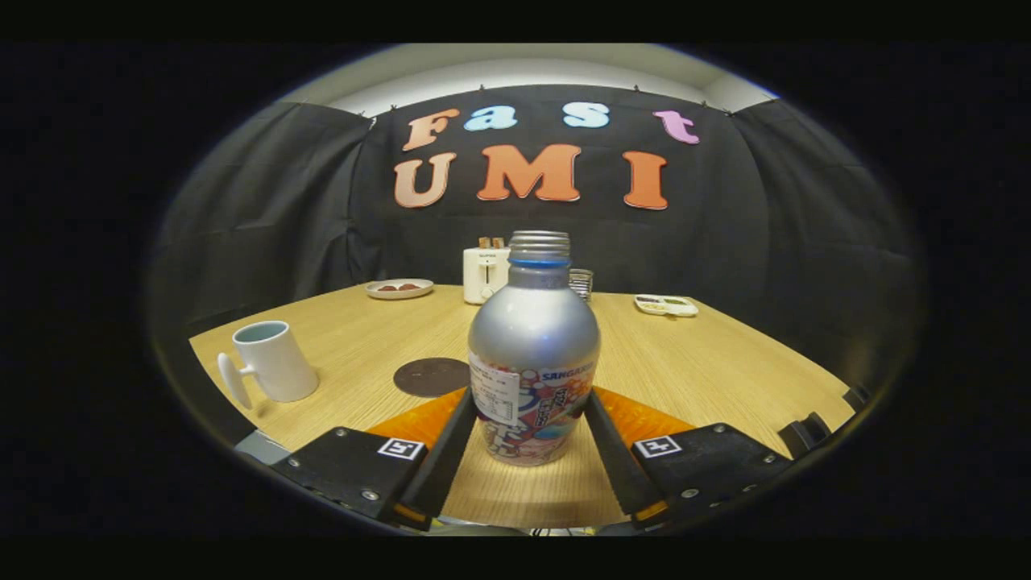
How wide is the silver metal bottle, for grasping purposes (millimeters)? 63
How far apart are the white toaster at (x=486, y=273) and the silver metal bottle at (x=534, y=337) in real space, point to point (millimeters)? 601
